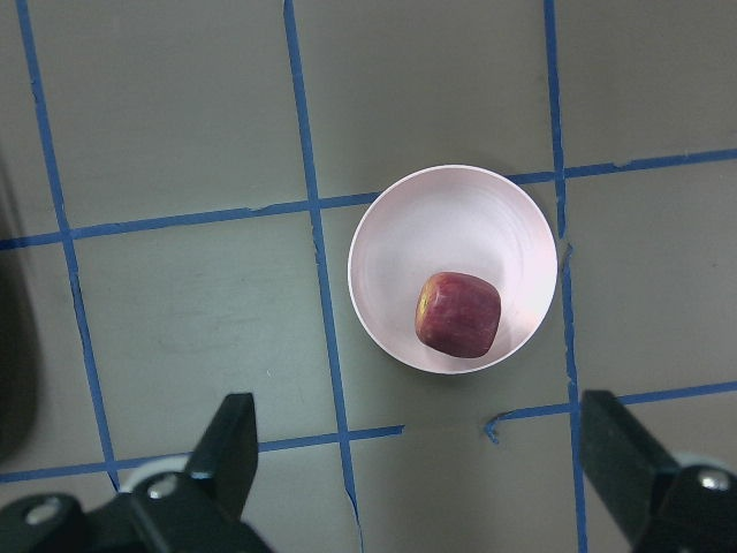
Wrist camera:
Query: Camera distance of point <501, 173>? I need it in mm. Answer in a sentence.
Result: From where the picture was taken, point <501, 173> is about 516 millimeters away.
Query: Would you say the plate seen at <462, 219> sits under 800 millimeters away from the camera?
Result: Yes
Query: Guess how far point <278, 101> is from the lens. I need it in mm. Answer in a sentence.
Result: From the viewpoint of this photo, point <278, 101> is 499 millimeters away.
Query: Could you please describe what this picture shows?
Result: A red apple-like object sits in a pale pink dish on a grey surface marked with a grid of blue tape, with dark gripper fingers at the bottom corners.
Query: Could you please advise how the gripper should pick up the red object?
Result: Grasp it gently by its sides.
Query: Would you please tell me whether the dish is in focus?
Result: Yes, it looks reasonably sharp.
